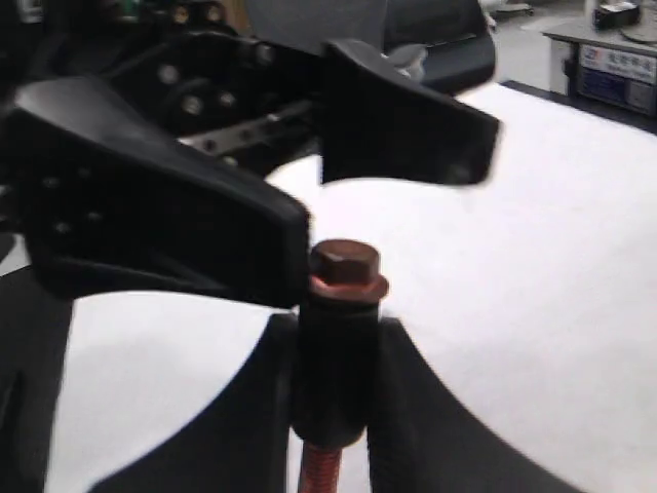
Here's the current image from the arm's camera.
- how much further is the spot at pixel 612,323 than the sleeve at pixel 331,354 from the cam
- 23.8 centimetres
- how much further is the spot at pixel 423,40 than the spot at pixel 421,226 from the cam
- 144.2 centimetres
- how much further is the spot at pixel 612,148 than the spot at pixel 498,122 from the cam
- 37.0 centimetres
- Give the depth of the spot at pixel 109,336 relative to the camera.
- 48.0 centimetres
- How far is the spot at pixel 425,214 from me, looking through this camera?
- 50.7 centimetres
